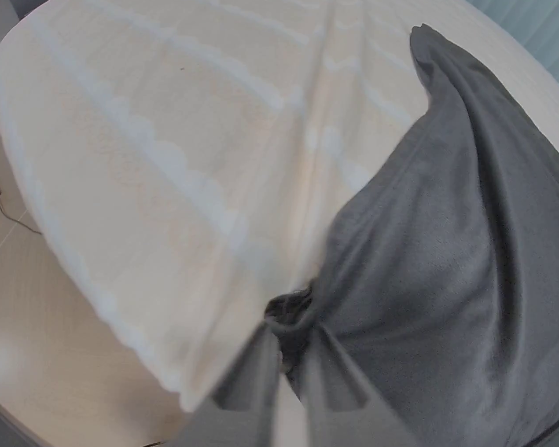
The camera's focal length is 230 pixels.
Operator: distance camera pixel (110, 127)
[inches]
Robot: about 4.5 inches
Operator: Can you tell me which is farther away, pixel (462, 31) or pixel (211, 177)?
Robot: pixel (462, 31)
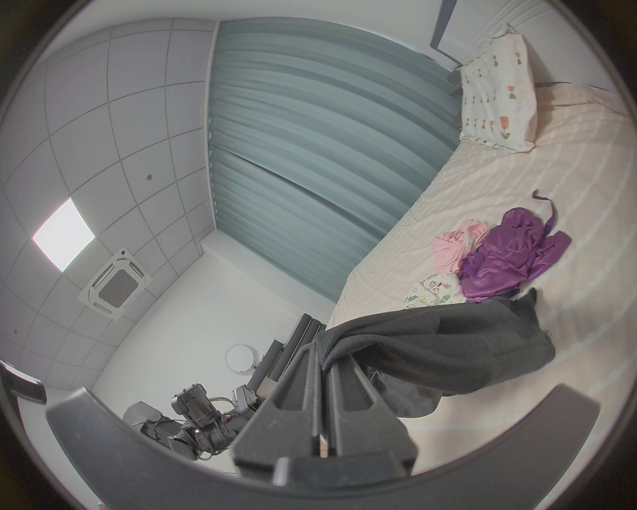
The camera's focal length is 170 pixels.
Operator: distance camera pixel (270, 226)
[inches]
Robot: about 97.8 inches
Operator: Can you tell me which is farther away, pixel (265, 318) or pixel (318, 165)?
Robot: pixel (265, 318)
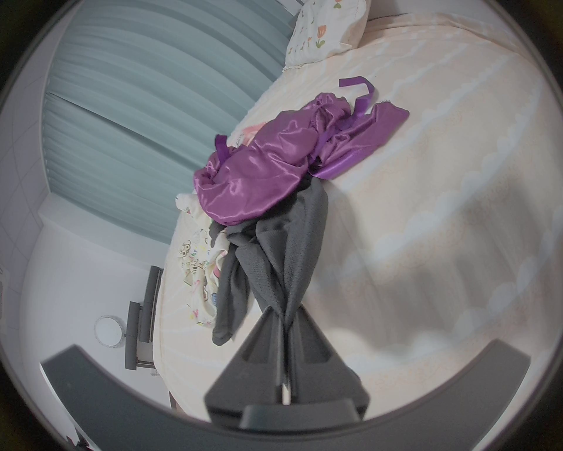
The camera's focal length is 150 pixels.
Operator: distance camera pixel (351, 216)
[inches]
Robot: about 5.2 inches
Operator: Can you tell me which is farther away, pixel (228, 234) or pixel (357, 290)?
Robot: pixel (228, 234)
